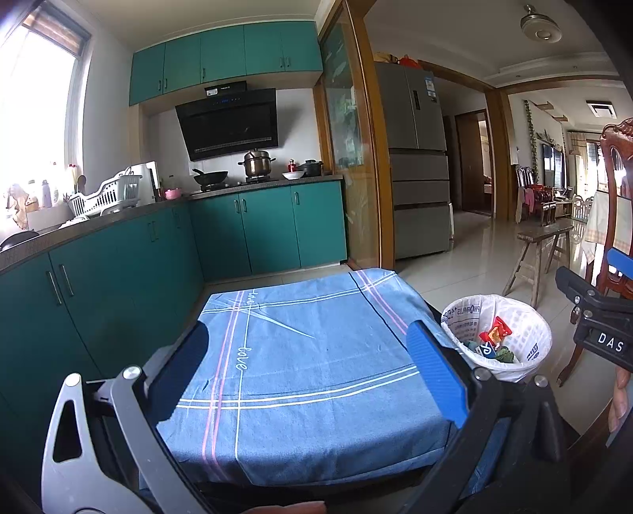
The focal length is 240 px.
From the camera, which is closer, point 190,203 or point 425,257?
point 190,203

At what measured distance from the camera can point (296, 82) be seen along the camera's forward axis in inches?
77.46

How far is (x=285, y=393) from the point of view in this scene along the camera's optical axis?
0.320m

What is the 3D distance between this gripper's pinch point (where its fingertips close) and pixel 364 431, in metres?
0.228

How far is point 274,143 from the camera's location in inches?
86.47

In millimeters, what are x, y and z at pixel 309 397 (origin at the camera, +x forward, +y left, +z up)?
(309, -4, -207)

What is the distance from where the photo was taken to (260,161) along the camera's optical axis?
200.0 centimetres

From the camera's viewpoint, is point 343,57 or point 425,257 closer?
point 343,57

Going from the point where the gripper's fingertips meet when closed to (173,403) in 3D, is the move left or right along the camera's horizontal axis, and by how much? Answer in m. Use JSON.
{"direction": "left", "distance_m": 0.053}

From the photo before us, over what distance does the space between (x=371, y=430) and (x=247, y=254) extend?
6.058 feet

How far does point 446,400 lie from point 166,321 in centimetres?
133.8

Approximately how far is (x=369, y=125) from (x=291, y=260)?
1241mm

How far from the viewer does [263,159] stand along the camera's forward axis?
2010 mm

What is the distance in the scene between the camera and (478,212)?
3821 mm

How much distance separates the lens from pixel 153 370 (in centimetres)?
7.1

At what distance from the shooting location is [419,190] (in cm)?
191.1

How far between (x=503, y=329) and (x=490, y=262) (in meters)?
1.790

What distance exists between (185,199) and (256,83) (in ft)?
4.171

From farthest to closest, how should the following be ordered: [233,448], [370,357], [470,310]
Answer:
1. [470,310]
2. [370,357]
3. [233,448]

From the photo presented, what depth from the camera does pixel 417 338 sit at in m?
0.104

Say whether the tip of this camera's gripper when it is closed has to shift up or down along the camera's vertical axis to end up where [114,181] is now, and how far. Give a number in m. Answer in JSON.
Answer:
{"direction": "up", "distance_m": 0.381}

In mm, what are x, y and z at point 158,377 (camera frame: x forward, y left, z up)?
(69, 55, -45)

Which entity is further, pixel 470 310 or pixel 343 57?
pixel 343 57

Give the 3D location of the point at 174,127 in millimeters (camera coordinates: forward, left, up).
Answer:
(1993, 1364, 1314)

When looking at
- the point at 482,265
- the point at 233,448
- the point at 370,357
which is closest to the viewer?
the point at 233,448

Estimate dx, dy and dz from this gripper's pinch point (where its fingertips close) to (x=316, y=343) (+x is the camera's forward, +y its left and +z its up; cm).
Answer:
(30.4, -1.8, -13.2)

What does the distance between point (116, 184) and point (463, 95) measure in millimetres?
5180
